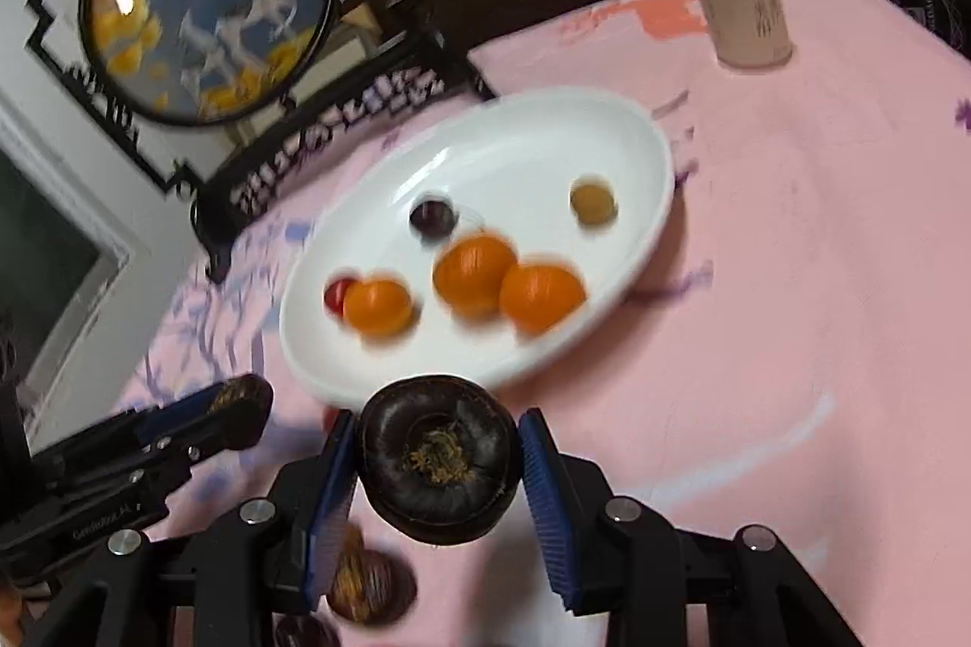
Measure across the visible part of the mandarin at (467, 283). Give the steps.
Real size ≈ 4.2 cm
Opposite edges: (455, 314), (488, 232)
Apparent size = sqrt((488 - 455)^2 + (314 - 232)^2) = 88 px
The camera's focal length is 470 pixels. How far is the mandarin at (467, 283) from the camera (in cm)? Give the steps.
Distance from the camera = focal length * real size / apparent size = 470 * 4.2 / 88 = 22.4 cm
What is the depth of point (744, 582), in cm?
5.7
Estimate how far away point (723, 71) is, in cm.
27.1
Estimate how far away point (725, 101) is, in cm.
24.9
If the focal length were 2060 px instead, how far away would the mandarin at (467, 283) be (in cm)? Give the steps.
Distance from the camera = focal length * real size / apparent size = 2060 * 4.2 / 88 = 98.3 cm
